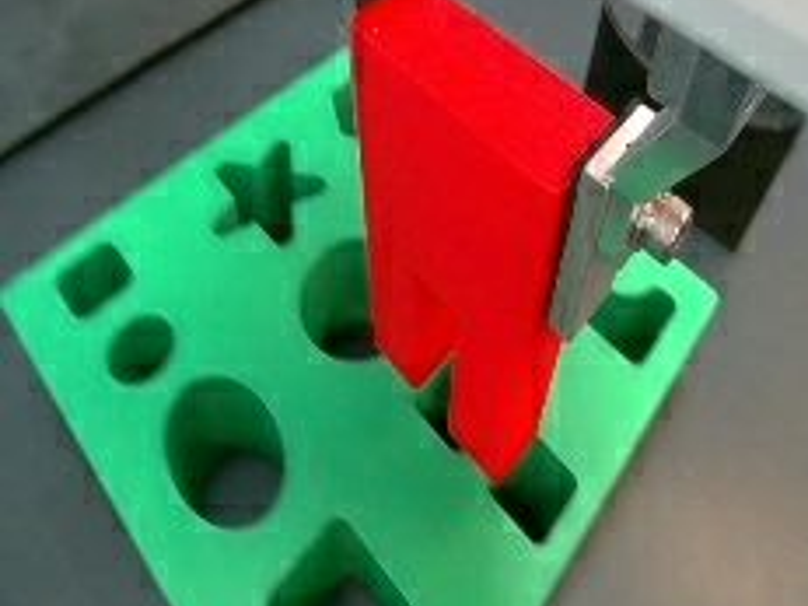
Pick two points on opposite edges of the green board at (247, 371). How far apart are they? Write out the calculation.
Actual size ~ 23.9 cm
Edge pixels: (54, 252), (563, 566)
Apparent size = sqrt((563 - 54)**2 + (566 - 252)**2) = 598 px
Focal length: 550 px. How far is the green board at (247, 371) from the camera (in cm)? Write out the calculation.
Depth = focal length * actual size / apparent size = 550 * 23.9 / 598 = 22.0 cm
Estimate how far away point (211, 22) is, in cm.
41.2
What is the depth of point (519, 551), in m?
0.195
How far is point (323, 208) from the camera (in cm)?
26.5
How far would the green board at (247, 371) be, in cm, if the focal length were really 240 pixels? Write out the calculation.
Depth = focal length * actual size / apparent size = 240 * 23.9 / 598 = 9.6 cm
